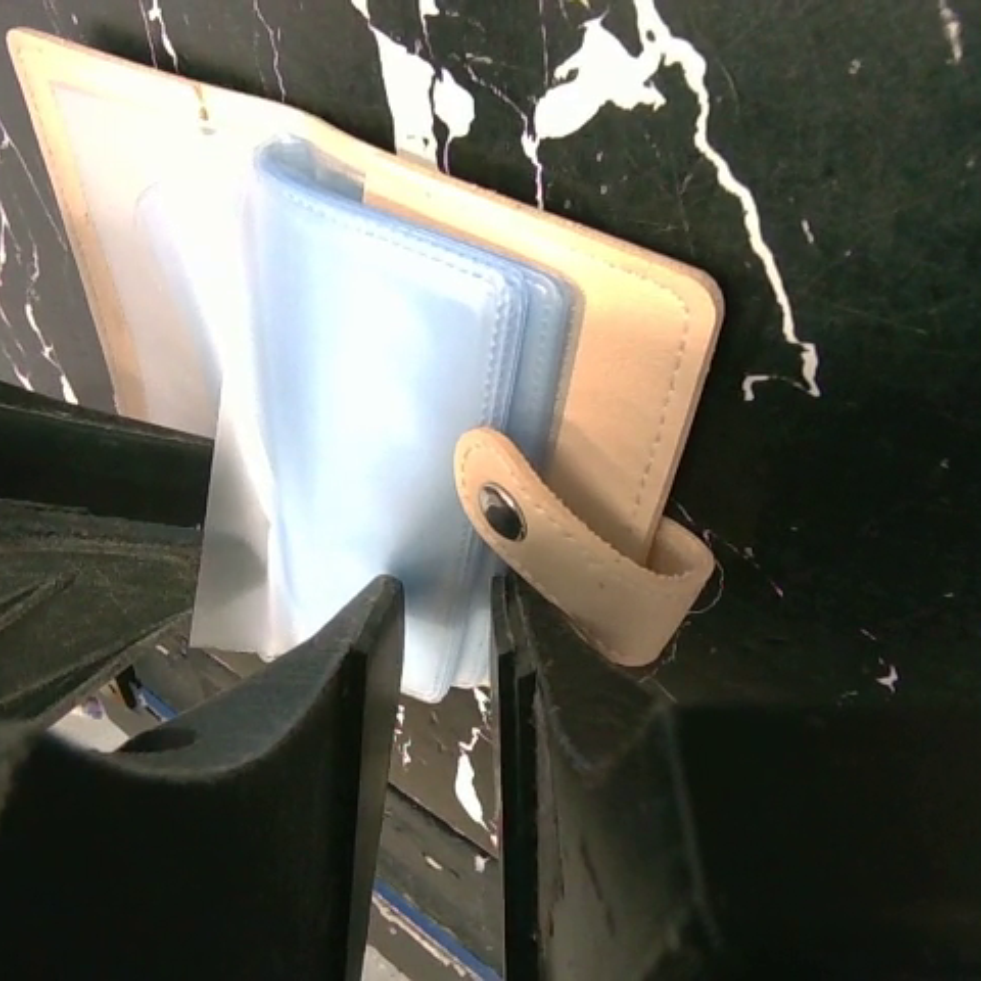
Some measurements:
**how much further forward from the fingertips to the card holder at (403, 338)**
The card holder at (403, 338): 1.5 cm.

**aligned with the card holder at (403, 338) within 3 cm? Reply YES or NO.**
NO

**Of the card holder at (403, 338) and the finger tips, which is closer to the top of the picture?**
The card holder at (403, 338) is closer to the top edge than the finger tips.

